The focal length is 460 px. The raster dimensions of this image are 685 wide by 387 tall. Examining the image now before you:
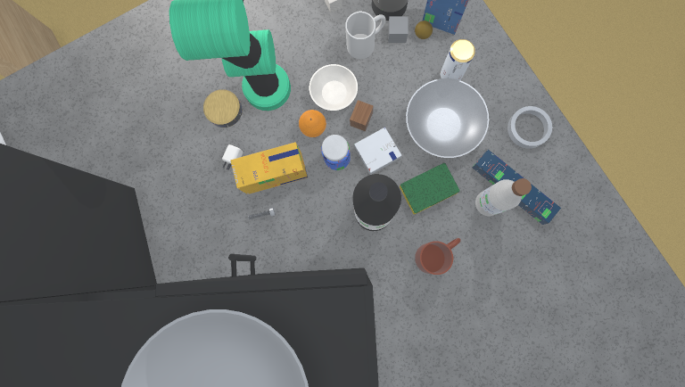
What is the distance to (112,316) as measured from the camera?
20.04 inches

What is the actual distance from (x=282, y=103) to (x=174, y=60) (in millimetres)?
294

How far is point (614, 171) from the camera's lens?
1816 millimetres

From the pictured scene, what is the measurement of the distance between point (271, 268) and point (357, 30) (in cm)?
59.9

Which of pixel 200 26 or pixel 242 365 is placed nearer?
pixel 242 365

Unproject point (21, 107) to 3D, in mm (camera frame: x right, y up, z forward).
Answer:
(-775, 208, 1136)

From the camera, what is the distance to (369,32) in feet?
3.613

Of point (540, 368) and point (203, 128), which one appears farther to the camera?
point (203, 128)

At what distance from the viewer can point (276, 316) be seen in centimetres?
50.2

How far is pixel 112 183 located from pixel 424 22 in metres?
0.785

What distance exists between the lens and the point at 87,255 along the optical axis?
823 mm

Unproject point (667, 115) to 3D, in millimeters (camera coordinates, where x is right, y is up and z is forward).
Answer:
(1322, 317, 1842)

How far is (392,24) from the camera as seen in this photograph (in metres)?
1.083

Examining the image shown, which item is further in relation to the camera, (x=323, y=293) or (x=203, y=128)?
(x=203, y=128)

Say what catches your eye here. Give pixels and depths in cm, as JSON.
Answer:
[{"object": "mug", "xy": [361, 29], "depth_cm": 110.7}, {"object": "box", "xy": [449, 0], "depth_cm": 99.8}, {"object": "can", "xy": [222, 108], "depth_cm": 107.8}]

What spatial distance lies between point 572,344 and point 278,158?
0.758 meters

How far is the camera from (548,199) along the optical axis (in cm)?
101.2

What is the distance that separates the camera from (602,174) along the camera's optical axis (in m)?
1.054
